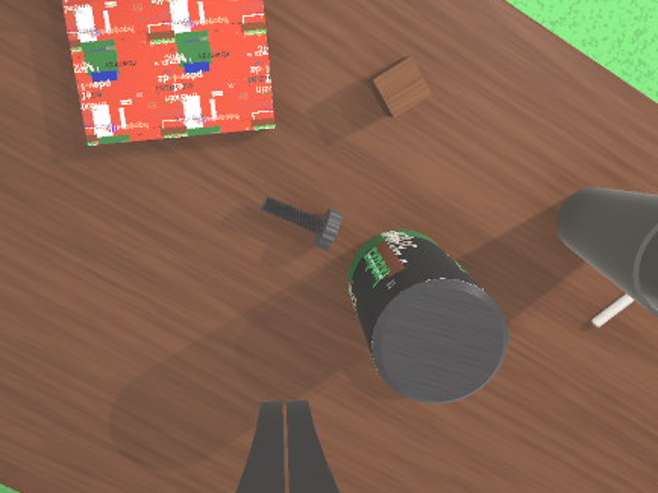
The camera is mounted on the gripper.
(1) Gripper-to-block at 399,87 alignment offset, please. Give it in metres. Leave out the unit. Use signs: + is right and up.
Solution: [+0.076, +0.067]
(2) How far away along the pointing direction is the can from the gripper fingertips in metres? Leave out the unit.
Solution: 0.156
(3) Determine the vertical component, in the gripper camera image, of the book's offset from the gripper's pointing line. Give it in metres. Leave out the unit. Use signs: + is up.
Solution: +0.097
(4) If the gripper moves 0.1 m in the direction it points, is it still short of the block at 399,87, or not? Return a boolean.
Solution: True
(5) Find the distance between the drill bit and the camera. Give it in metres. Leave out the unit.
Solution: 0.393
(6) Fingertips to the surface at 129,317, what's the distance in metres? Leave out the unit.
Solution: 0.305
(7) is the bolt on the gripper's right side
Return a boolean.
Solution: True
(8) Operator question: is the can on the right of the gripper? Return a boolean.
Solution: True
